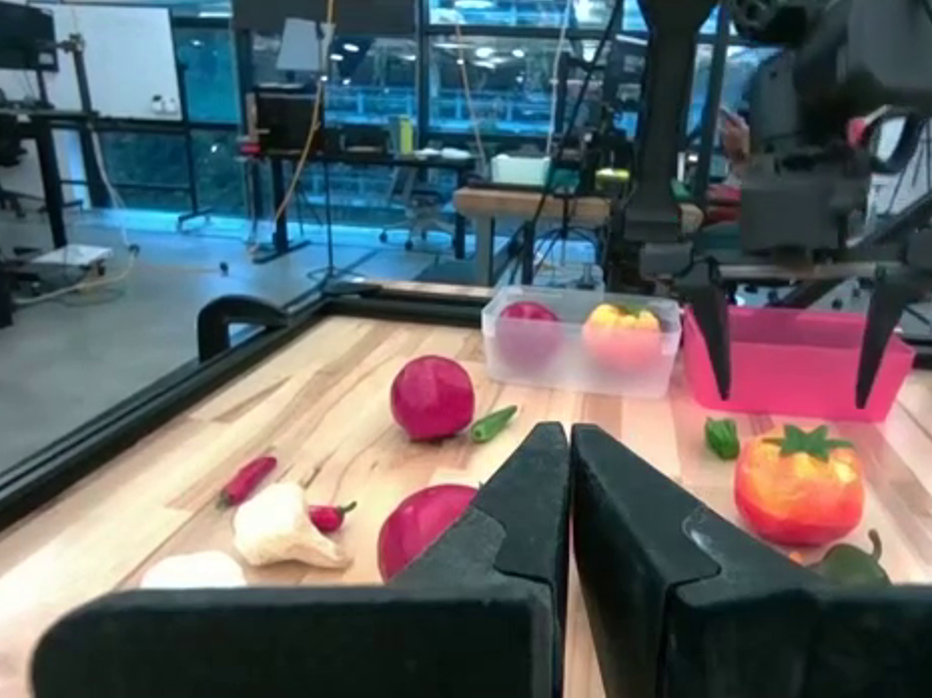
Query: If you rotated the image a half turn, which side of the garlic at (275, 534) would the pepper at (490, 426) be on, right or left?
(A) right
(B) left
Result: (B) left
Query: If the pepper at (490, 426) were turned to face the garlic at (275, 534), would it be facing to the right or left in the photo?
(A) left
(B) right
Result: (A) left
